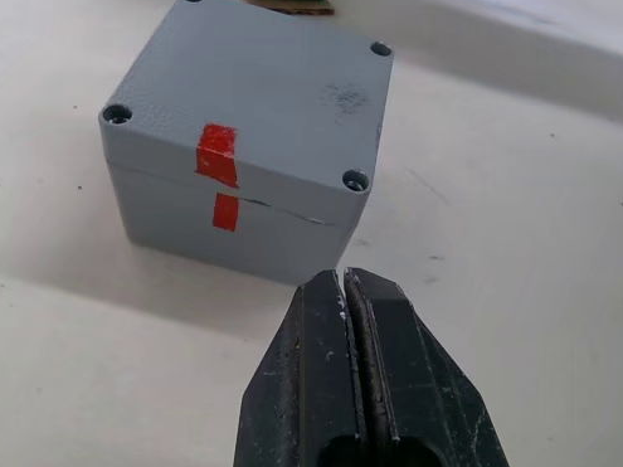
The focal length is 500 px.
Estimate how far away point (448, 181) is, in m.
0.215
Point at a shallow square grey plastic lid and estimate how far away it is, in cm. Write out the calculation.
Position in the image: (298, 83)
Edge pixels: (133, 66), (381, 126)
Size in the image = √((381 - 133)² + (126 - 66)²) = 255 px
True size ≈ 7.4 cm
Distance from the camera = focal length · true size / size in the image = 500 · 7.4 / 255 = 14.5 cm
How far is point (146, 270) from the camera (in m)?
0.167
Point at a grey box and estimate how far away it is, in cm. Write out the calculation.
Position in the image: (239, 126)
Edge pixels: (108, 101), (374, 170)
Size in the image = √((374 - 108)² + (170 - 101)²) = 275 px
True size ≈ 7.4 cm
Distance from the camera = focal length · true size / size in the image = 500 · 7.4 / 275 = 13.5 cm
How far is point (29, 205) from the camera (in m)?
0.172
